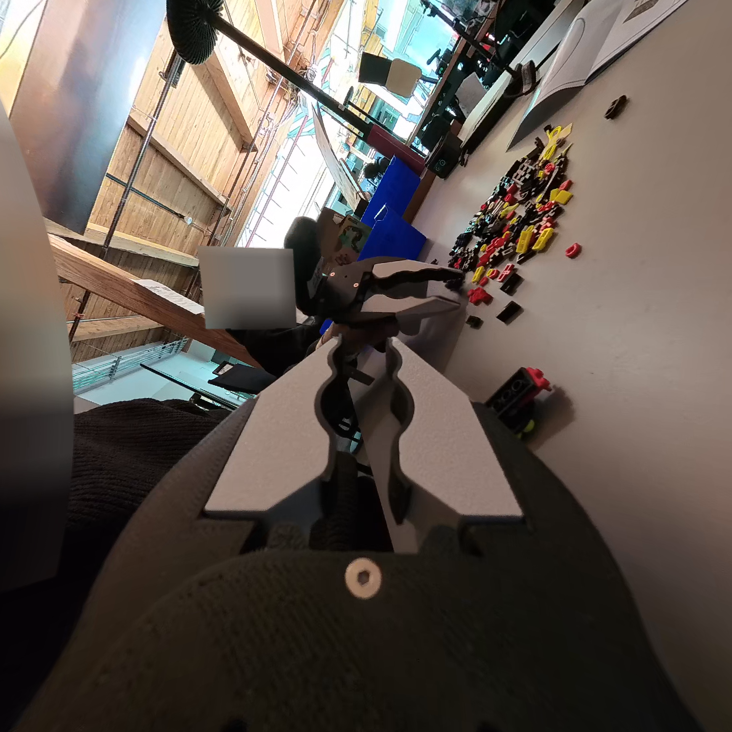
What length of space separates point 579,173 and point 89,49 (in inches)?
115.15

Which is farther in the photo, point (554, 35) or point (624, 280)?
point (554, 35)

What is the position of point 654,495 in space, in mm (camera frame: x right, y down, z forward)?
(98, 44, 104)

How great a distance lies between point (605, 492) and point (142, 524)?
5.87 inches

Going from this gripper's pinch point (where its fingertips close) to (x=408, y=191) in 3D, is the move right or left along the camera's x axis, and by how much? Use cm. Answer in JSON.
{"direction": "right", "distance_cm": 12.5}

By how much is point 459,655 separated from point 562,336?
6.86 inches

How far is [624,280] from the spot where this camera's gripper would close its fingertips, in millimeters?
133

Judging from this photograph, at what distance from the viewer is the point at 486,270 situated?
303mm

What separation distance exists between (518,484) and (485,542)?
1.7cm

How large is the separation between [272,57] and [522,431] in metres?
2.018

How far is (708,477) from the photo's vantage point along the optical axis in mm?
94

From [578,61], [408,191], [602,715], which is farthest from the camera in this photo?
[408,191]

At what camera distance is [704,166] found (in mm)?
143

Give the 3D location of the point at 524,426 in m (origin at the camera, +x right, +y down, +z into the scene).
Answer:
(0.083, 0.031, 0.160)

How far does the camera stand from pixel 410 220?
90.2 cm

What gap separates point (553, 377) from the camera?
0.547 ft

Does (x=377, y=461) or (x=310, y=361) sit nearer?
(x=310, y=361)

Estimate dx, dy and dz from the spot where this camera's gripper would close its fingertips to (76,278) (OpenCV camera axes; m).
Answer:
(-1.691, -0.498, 1.638)

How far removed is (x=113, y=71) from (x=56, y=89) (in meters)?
0.332

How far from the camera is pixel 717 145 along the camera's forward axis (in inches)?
5.60

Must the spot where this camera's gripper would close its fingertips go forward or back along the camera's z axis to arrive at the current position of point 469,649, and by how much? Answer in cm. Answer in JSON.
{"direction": "back", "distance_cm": 11.0}

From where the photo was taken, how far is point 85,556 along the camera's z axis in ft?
0.675

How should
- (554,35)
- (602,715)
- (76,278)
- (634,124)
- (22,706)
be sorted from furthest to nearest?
(76,278)
(554,35)
(634,124)
(22,706)
(602,715)

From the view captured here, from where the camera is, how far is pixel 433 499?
66 millimetres

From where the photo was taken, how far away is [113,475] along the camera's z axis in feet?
0.832

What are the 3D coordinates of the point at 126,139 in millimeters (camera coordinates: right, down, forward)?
(-2485, -2343, 3180)

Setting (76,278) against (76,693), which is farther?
(76,278)
